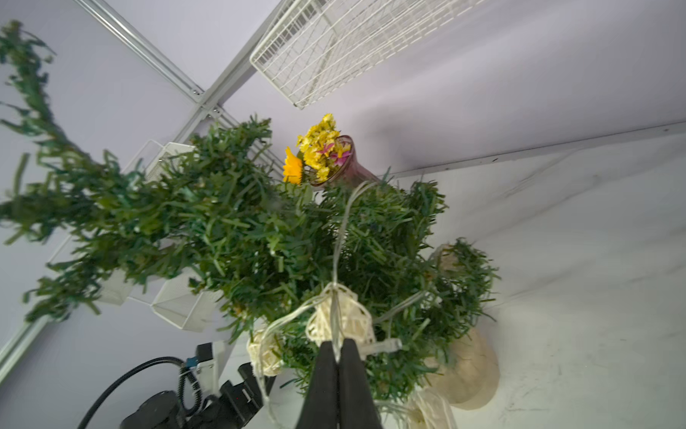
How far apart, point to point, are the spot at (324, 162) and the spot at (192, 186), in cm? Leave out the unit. 29.2
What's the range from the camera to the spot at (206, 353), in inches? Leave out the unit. 18.3
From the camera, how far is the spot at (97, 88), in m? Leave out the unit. 0.549
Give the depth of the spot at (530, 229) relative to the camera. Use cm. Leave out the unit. 38.1
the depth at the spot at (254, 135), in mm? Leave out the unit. 141
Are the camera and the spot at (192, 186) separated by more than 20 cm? No
